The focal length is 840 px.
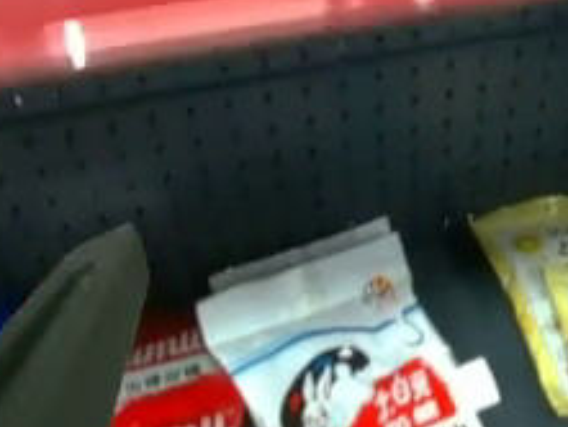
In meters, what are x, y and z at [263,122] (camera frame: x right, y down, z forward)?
(-0.011, -0.058, 0.564)

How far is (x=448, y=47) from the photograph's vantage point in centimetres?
55.4

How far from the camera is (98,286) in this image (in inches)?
4.54

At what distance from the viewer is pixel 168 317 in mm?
600

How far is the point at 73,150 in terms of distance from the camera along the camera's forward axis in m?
0.550

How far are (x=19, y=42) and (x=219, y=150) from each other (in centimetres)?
40.9

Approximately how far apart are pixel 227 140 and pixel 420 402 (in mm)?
211

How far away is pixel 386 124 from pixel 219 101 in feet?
0.375

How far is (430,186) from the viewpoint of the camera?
0.621 meters

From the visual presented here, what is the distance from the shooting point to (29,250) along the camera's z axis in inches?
23.13

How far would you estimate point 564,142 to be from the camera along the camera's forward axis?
2.027 feet

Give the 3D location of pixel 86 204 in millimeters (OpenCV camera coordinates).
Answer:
(-125, -4, 574)

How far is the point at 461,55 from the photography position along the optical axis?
56.0 centimetres

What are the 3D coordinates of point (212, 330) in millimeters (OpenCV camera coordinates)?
(-43, 74, 532)

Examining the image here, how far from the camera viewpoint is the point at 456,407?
49.0 centimetres

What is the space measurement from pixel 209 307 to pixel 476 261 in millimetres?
212

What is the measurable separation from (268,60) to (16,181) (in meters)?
0.172

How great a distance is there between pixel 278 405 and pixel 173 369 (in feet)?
0.269
